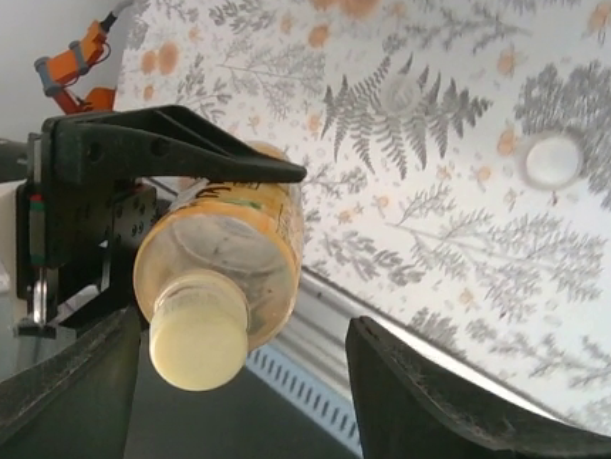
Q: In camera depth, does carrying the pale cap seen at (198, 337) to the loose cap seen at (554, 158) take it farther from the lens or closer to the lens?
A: Farther.
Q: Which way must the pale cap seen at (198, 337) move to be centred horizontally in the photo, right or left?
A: Right.
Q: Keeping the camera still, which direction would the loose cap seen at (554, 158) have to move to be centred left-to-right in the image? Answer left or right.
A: Left.
